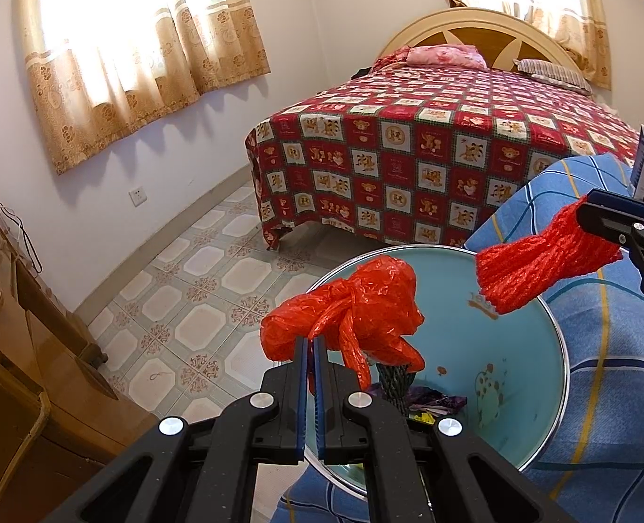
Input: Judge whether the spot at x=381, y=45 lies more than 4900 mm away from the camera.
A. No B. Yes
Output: A
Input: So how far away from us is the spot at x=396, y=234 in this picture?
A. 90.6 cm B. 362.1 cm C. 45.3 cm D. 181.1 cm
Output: A
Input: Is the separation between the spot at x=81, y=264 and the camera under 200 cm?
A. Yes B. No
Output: A
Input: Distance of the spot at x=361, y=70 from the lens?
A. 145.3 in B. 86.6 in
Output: B
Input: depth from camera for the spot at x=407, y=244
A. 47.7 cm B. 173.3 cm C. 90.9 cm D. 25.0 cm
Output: C
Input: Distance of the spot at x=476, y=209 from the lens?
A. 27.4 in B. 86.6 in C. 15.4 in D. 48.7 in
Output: A
